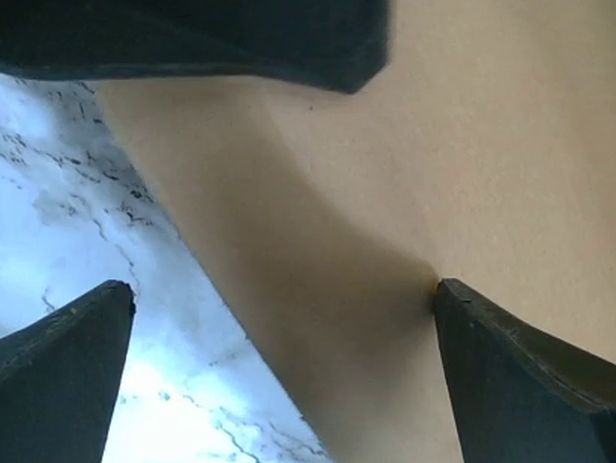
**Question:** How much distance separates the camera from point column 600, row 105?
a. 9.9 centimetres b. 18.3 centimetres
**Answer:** b

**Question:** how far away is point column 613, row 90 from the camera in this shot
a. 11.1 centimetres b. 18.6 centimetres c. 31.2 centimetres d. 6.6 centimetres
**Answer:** b

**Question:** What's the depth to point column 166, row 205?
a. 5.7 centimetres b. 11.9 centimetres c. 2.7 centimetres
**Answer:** b

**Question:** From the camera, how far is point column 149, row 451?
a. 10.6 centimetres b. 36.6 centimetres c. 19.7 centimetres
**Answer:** c

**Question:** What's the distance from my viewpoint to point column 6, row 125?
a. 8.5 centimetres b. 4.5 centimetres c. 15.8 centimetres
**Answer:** c

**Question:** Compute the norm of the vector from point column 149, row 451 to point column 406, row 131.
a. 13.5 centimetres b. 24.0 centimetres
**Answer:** a

